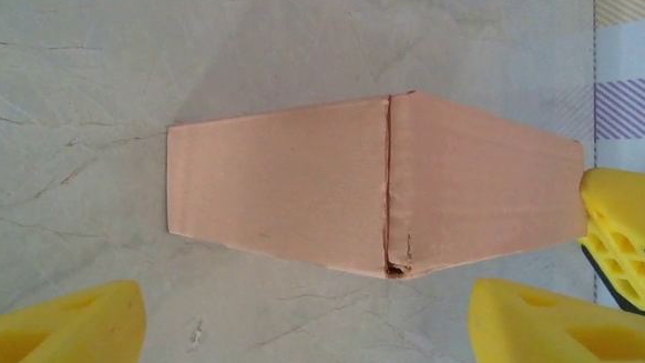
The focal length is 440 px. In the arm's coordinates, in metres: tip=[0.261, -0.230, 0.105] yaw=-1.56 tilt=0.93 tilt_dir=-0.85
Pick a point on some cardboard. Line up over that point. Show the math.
Cardboard: pixel (405, 185)
Spot straight below the gripper: (128, 255)
Gap right in the image ≈ 0.016 m
Gap up in the image ≈ 0.024 m
Image right, in the arm's axes = (cos(yaw), sin(yaw)) = (cos(-1.56), sin(-1.56)) = (0.011, -1.000)
Image up, in the arm's axes = (-sin(yaw), cos(yaw)) = (1.000, 0.011)
Move = gap right × image right + gap up × image up = 0.016 × (0.011, -1.000) + 0.024 × (1.000, 0.011) = (0.024, -0.016) m
Goal = tip + move = (0.261, -0.230) + (0.024, -0.016) = (0.285, -0.246) m
Length of the move = √(0.024² + (-0.016)²) = 0.029 m
Lined up already (within 0.02 m)? 0.029 ≥ 0.02, so no
